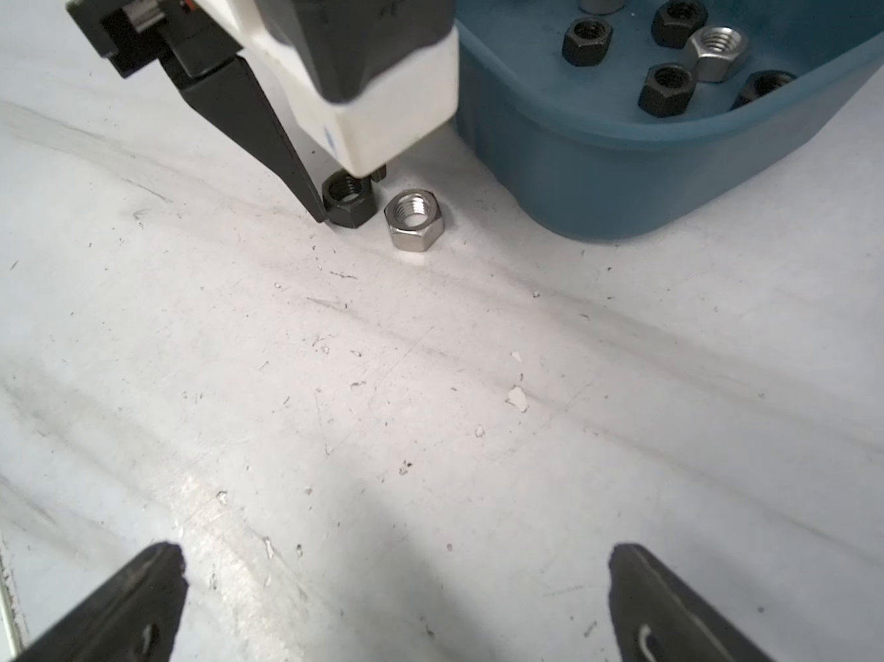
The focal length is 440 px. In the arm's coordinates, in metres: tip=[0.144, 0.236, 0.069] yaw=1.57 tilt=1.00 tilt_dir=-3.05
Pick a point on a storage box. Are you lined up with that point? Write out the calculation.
Storage box: pixel (634, 175)
Going straight down, the gripper lands at: (422, 577)
Offset right in the picture ≈ 0.076 m
Offset up in the picture ≈ 0.105 m
Picture right, in the arm's axes = (cos(yaw), sin(yaw)) = (cos(1.57), sin(1.57)) = (0.001, 1.000)
Picture up, in the arm's axes = (-sin(yaw), cos(yaw)) = (-1.000, 0.001)
Move = offset right × picture right + offset up × picture up = 0.076 × (0.001, 1.000) + 0.105 × (-1.000, 0.001) = (-0.105, 0.076) m
Goal = tip + move = (0.144, 0.236) + (-0.105, 0.076) = (0.039, 0.312) m
Distance to move = √((-0.105)² + 0.076²) = 0.130 m
Lined up (within 0.02 m)? 0.130 ≥ 0.02, so no
